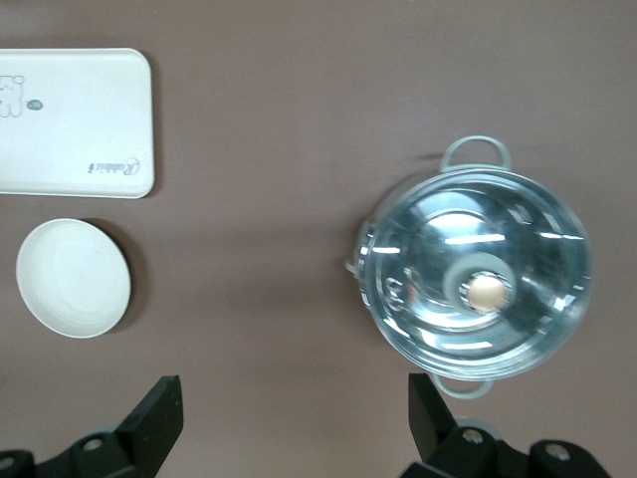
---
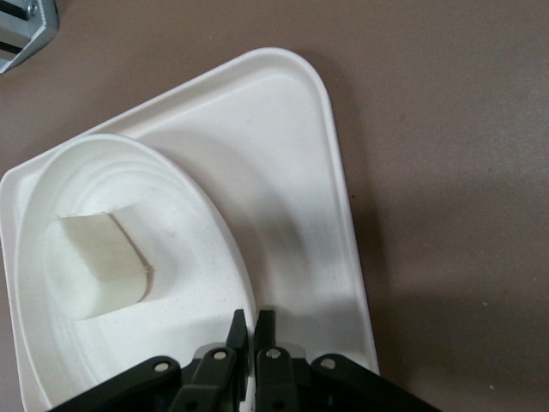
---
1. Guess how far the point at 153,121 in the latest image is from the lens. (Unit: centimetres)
About 19.5 cm.
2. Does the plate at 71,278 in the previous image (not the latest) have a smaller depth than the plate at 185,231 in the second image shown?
Nope.
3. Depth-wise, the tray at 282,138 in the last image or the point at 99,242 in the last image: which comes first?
The tray at 282,138 in the last image.
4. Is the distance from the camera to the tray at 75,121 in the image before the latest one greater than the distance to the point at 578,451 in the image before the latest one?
Yep.
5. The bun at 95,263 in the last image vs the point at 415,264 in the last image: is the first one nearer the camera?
Nope.
